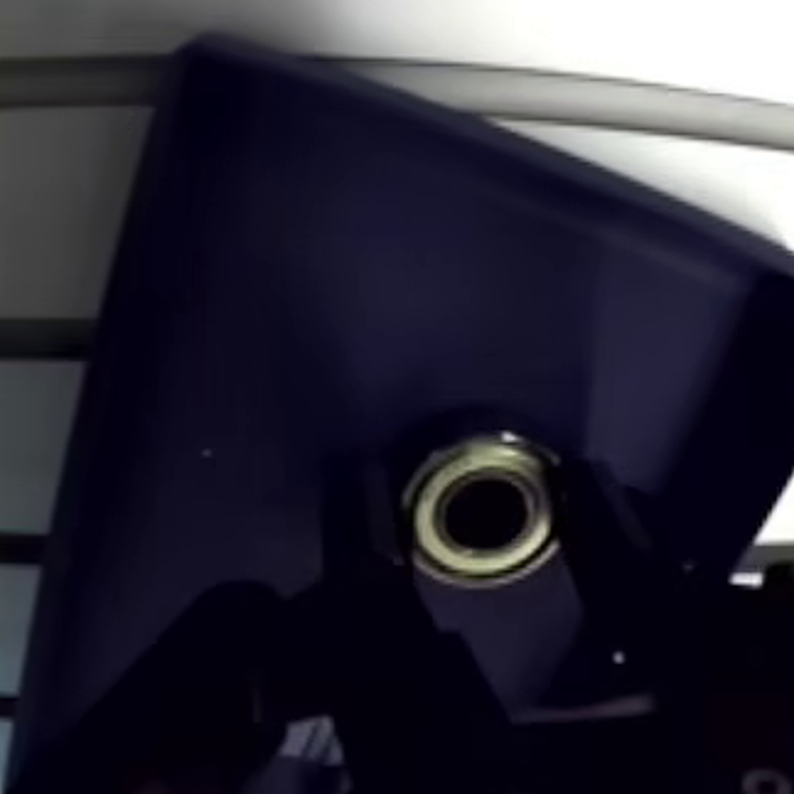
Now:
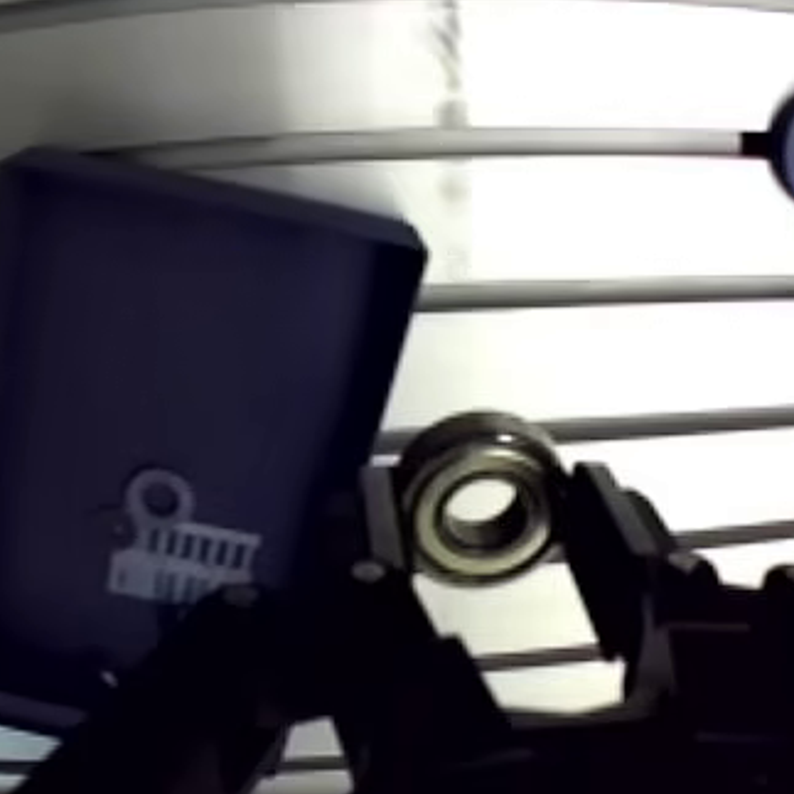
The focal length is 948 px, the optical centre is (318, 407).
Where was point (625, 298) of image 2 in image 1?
out of view
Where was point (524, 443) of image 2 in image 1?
moved
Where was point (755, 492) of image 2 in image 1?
out of view
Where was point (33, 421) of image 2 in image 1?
[162, 499]
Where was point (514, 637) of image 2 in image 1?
hidden
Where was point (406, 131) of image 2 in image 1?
out of view
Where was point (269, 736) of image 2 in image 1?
on the gripper
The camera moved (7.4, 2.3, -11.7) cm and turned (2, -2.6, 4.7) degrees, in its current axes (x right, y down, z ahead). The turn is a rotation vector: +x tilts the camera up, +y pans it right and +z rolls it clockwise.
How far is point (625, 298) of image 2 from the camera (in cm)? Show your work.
In image 1: out of view, so can't triangulate
Depth by eye ≈ 30.6 cm
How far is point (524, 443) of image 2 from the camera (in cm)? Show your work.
In image 1: it moved, so can't triangulate
Depth by eye ≈ 17.4 cm
